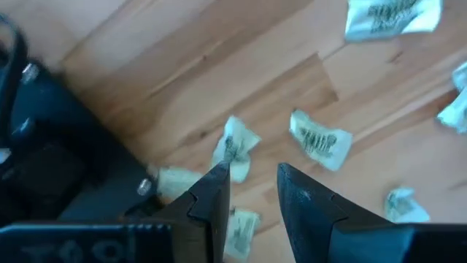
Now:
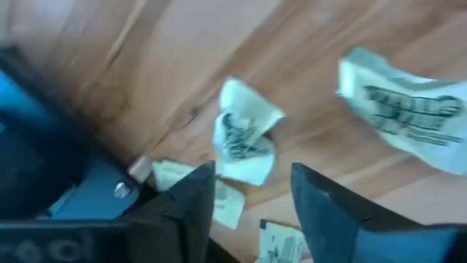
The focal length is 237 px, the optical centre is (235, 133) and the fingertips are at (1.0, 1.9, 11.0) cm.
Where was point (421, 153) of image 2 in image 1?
[321, 161]
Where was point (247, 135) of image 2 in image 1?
[239, 151]
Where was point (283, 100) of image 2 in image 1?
[260, 132]
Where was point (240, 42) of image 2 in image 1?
[242, 98]
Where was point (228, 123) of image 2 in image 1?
[228, 143]
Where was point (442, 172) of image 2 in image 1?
[328, 171]
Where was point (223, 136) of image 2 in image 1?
[223, 151]
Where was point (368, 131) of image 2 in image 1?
[299, 150]
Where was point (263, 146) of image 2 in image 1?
[246, 158]
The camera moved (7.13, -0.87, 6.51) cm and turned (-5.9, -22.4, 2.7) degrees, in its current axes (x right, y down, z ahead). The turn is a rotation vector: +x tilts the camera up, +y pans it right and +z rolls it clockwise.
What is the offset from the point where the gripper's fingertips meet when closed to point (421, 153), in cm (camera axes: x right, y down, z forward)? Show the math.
Match in image 1: (321, 161)
Lens distortion: small
Without the rotation = (321, 161) rotated by (5.9, 22.4, -2.7) degrees = (451, 133)
Parallax in x = 451 − 421 = 30 px
Pixels from centre = 451 − 235 = 216 px
Depth = (focal length × move right − pixels from centre × move ahead) ÷ parallax = (237 × 7.13 − 216 × 6.51) ÷ 30 = (1689.81 − 1406.16) ÷ 30 = 283.65 ÷ 30 = 9.5 cm
Right of the camera = (x − centre x) × depth ÷ focal length = (421 − 235) × 9.5 ÷ 237 = 7.5 cm
Down from the camera = (y − centre y) × depth ÷ focal length = (153 − 133) × 9.5 ÷ 237 = 0.8 cm
From the fingertips = (right, down, depth) − fingertips = (7.5, 0.8, 9.5) − (1.0, 1.9, 11.0) = (6.5, -1.1, -1.5) cm
Between the fingers? no
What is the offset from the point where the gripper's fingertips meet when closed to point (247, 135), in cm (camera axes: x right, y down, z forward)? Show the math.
Match in image 1: (239, 151)
Lens distortion: small
Without the rotation = (239, 151) rotated by (5.9, 22.4, -2.7) degrees = (338, 124)
Parallax in x = 338 − 247 = 91 px
Pixels from centre = 338 − 235 = 103 px
Depth = (focal length × move right − pixels from centre × move ahead) ÷ parallax = (237 × 7.13 − 103 × 6.51) ÷ 91 = (1689.81 − 670.53) ÷ 91 = 1019.28 ÷ 91 = 11.2 cm
Right of the camera = (x − centre x) × depth ÷ focal length = (247 − 235) × 11.2 ÷ 237 = 0.6 cm
Down from the camera = (y − centre y) × depth ÷ focal length = (135 − 133) × 11.2 ÷ 237 = 0.1 cm
From the fingertips = (right, down, depth) − fingertips = (0.6, 0.1, 11.2) − (1.0, 1.9, 11.0) = (-0.4, -1.8, 0.2) cm
Between the fingers? maybe
